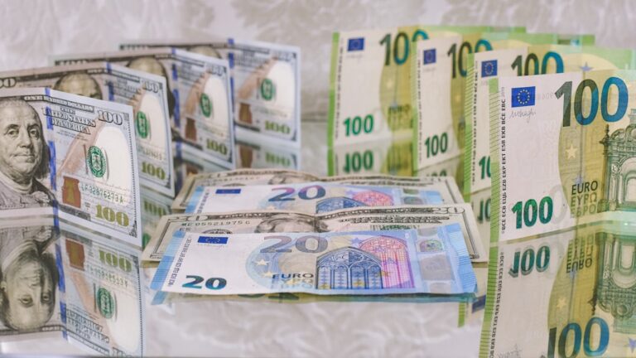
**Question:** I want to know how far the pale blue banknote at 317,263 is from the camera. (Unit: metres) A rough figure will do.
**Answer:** 0.52 metres

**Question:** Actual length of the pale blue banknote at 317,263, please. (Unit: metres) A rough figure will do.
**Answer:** 0.13 metres

